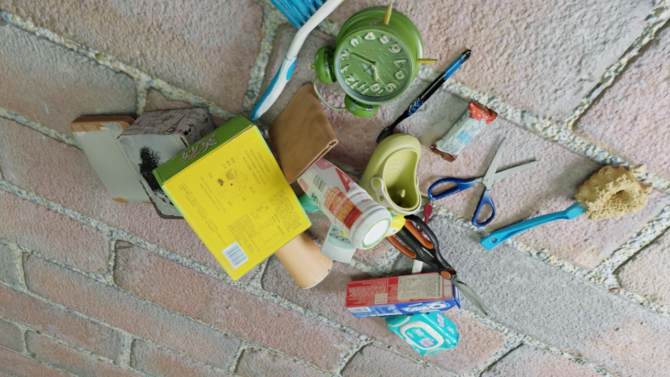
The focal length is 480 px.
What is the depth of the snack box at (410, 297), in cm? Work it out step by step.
Opposite edges: (345, 299), (458, 290)
True span across the view ≈ 20.8 cm
Apparent span = sqrt((458 - 345)^2 + (299 - 290)^2) = 113 px
Distance from the camera = focal length * true span / apparent span = 480 * 20.8 / 113 = 88.4 cm
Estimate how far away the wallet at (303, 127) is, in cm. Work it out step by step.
Opposite edges: (311, 84), (289, 183)
True span across the view ≈ 14.7 cm
Apparent span = sqrt((311 - 289)^2 + (183 - 84)^2) = 101 px
Distance from the camera = focal length * true span / apparent span = 480 * 14.7 / 101 = 69.9 cm
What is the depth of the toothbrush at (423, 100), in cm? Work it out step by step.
Opposite edges: (376, 143), (470, 50)
True span across the view ≈ 18.1 cm
Apparent span = sqrt((470 - 376)^2 + (143 - 50)^2) = 132 px
Distance from the camera = focal length * true span / apparent span = 480 * 18.1 / 132 = 65.8 cm
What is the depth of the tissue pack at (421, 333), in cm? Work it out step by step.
Opposite edges: (390, 330), (455, 324)
True span across the view ≈ 12.7 cm
Apparent span = sqrt((455 - 390)^2 + (330 - 324)^2) = 65 px
Distance from the camera = focal length * true span / apparent span = 480 * 12.7 / 65 = 93.8 cm
